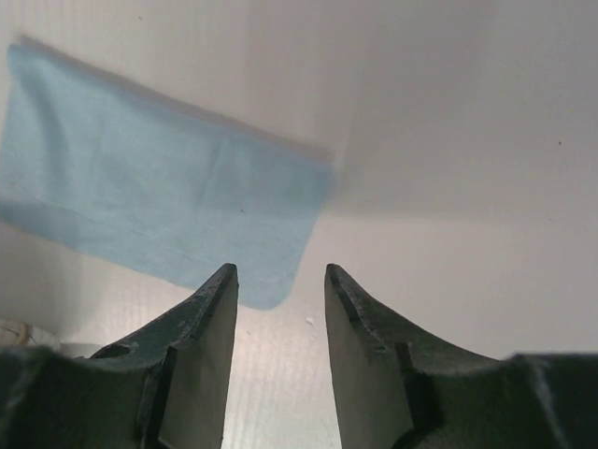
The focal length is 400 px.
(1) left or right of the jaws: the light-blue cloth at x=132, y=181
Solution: Left
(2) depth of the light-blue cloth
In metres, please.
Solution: 0.173 metres
